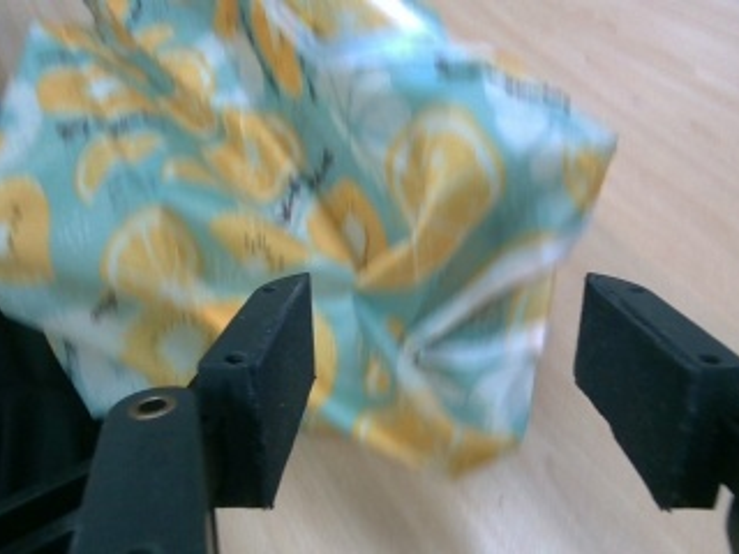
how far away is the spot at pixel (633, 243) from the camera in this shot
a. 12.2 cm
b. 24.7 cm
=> b.
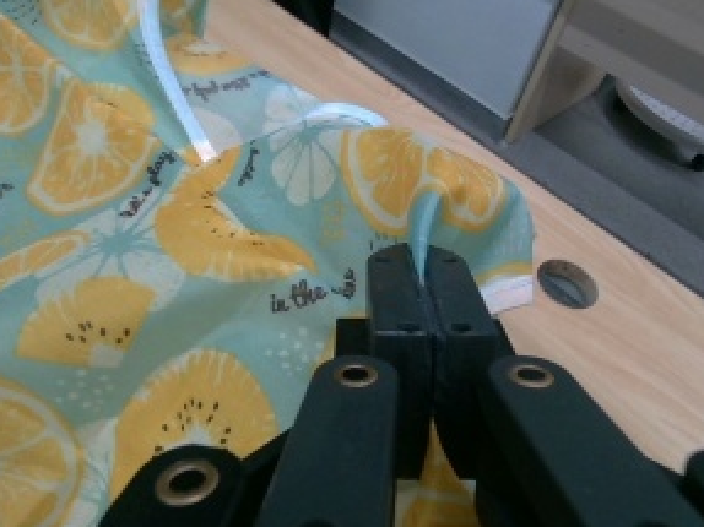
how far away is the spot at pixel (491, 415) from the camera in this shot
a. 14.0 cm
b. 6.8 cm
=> b.
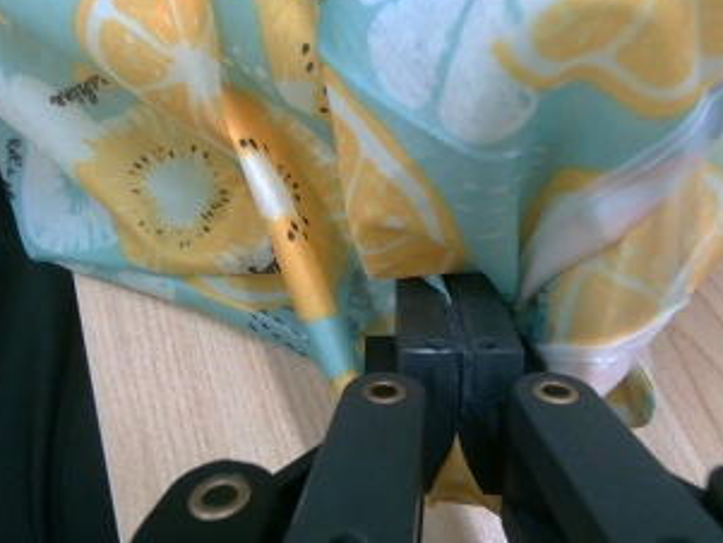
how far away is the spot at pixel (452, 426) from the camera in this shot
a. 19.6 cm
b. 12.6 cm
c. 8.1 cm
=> c.
